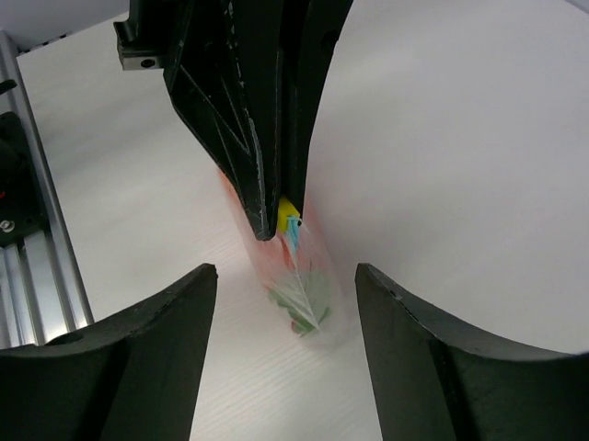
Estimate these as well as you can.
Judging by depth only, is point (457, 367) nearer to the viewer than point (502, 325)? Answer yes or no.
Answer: yes
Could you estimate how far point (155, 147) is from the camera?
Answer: About 435 millimetres from the camera.
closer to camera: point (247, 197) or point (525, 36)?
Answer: Point (247, 197) is closer.
